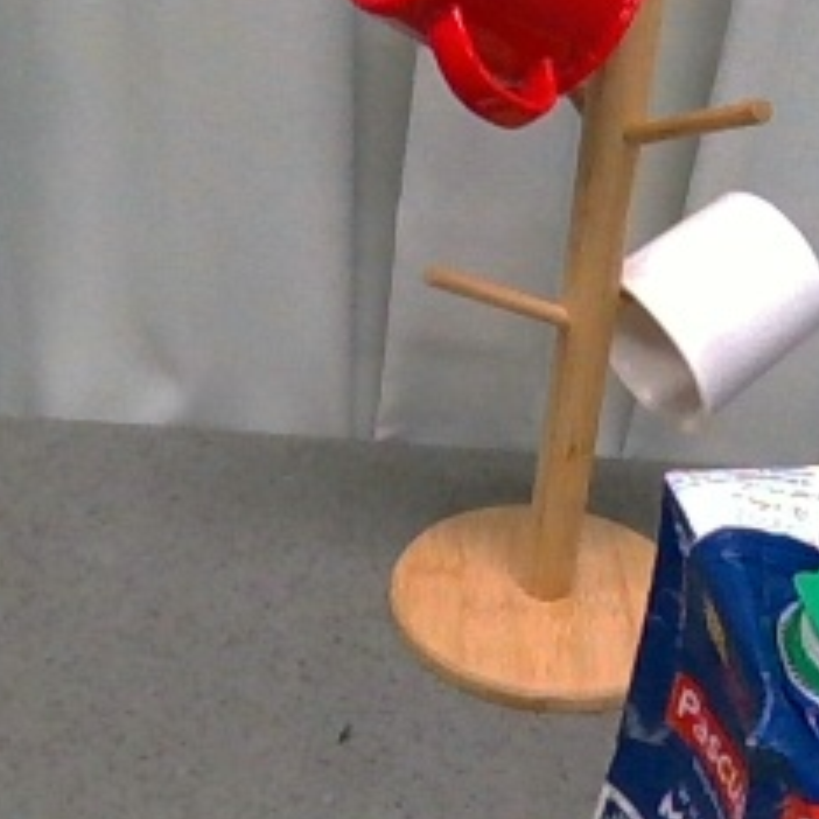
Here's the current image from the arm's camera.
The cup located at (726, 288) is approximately 62 millimeters in width.
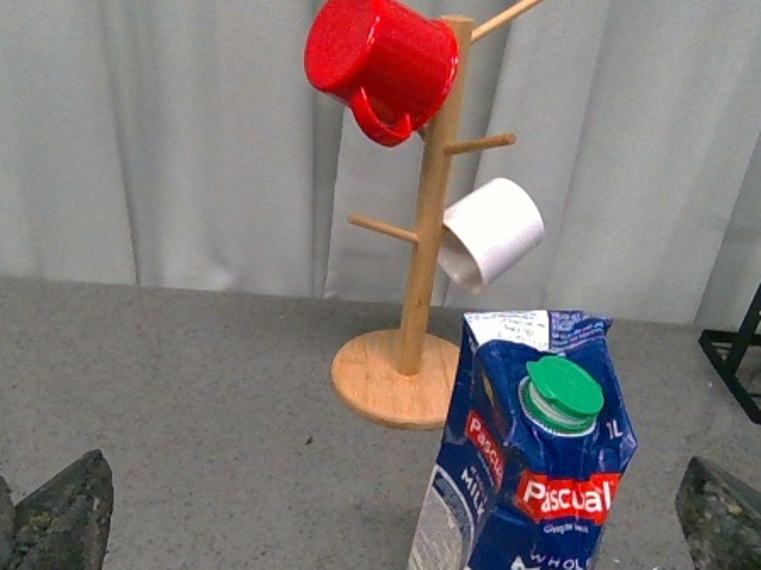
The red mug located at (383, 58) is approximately 92 millimeters in width.
